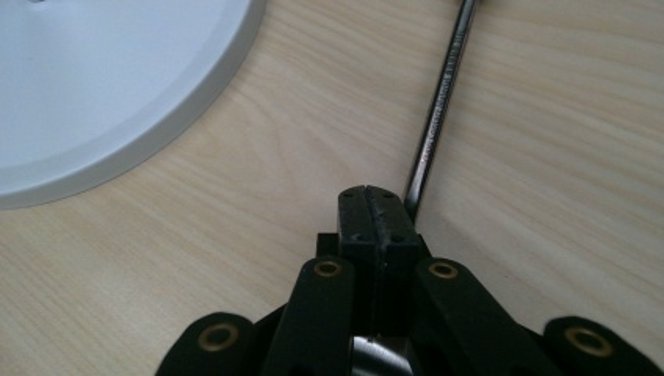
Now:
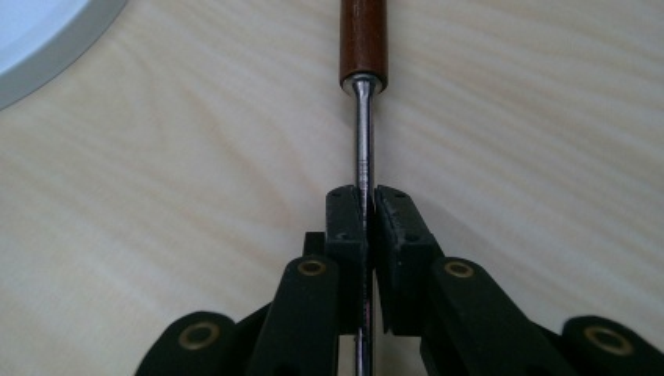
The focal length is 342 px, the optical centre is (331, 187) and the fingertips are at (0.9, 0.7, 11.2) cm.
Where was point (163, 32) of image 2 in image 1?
[284, 81]
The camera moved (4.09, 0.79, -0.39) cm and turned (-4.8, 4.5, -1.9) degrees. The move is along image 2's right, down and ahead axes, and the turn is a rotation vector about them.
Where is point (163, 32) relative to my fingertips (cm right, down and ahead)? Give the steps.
In image 1: (284, 81)
Lens distortion: small
Without the rotation = (284, 81) rotated by (4.8, -4.5, 1.9) degrees = (259, 45)
Shift in x = 259 − 163 = 96 px
Pixels from centre = 259 − 331 = -72 px
Depth = (focal length × move right − pixels from centre × move ahead) / shift = (342 × 4.09 − (-72) × (-0.39)) / 96 = (1398.78 − 28.08) / 96 = 1370.7 / 96 = 14.3 cm
Right of the camera = (x − centre x) × depth / focal length = (163 − 331) × 14.3 / 342 = -7.0 cm
Down from the camera = (y − centre y) × depth / focal length = (32 − 187) × 14.3 / 342 = -6.5 cm
From the fingertips = (right, down, depth) − fingertips = (-7.0, -6.5, 14.3) − (0.9, 0.7, 11.2) = (-7.9, -7.2, 3.1) cm
Would closing now pinch that exact spot? no
